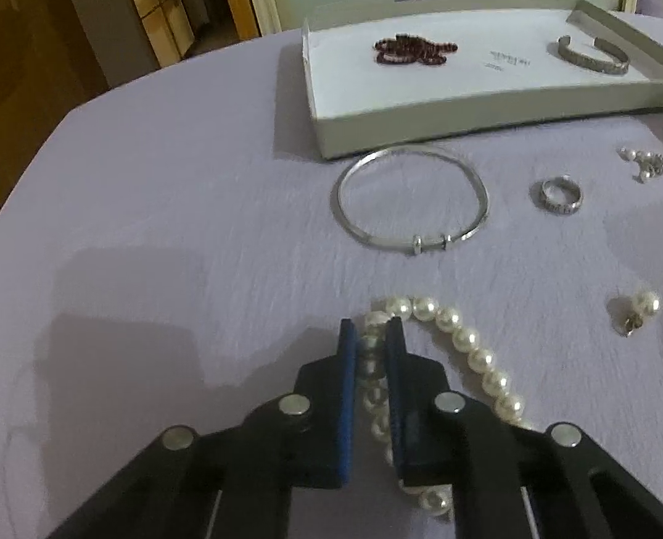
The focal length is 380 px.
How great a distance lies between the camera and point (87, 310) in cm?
17.4

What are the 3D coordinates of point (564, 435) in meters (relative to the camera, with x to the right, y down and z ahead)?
(0.047, 0.036, 0.063)

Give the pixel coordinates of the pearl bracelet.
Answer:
(456, 338)

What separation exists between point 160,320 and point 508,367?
145mm

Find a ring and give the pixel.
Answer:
(557, 196)

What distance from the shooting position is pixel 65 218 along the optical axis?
0.23 metres

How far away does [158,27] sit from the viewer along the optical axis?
6.924ft

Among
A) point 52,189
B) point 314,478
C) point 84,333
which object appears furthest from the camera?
point 52,189

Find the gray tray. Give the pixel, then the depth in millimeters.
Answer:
[470, 116], 179 millimeters

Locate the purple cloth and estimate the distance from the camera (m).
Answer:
(174, 218), 0.198 m

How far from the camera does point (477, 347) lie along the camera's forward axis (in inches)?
4.79

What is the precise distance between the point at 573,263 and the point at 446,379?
8.7 cm

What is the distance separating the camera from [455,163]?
0.18m

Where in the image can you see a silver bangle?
[412, 196]

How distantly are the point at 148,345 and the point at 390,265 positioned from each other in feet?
0.37

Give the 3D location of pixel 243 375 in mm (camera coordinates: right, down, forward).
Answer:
(-34, 40, 137)

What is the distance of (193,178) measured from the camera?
21.7 cm

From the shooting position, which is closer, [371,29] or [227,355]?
[227,355]

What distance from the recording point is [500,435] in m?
0.07

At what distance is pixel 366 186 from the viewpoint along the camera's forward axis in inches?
7.13

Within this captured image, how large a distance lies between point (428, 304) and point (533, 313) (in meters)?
0.04

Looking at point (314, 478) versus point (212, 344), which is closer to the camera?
point (314, 478)
